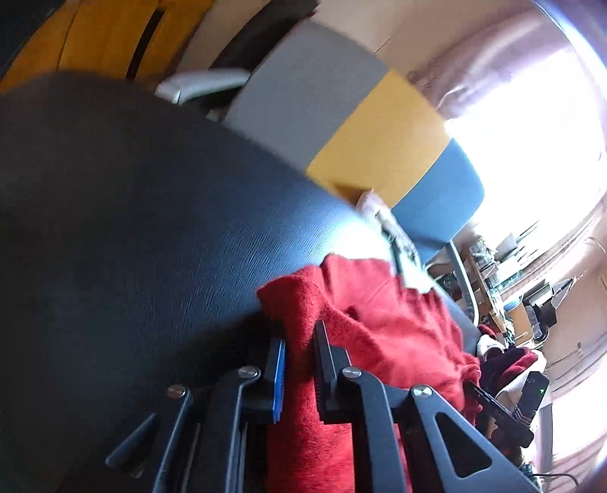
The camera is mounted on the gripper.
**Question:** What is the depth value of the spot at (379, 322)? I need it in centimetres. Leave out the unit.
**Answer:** 21.9

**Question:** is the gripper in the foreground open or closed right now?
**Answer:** Nearly closed

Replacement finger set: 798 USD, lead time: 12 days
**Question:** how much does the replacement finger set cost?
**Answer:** The replacement finger set costs 798 USD.

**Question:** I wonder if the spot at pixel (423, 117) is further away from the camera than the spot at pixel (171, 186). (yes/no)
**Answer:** yes

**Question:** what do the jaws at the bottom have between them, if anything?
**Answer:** Red cloth

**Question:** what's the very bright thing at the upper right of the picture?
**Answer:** It's a window with daylight coming through.

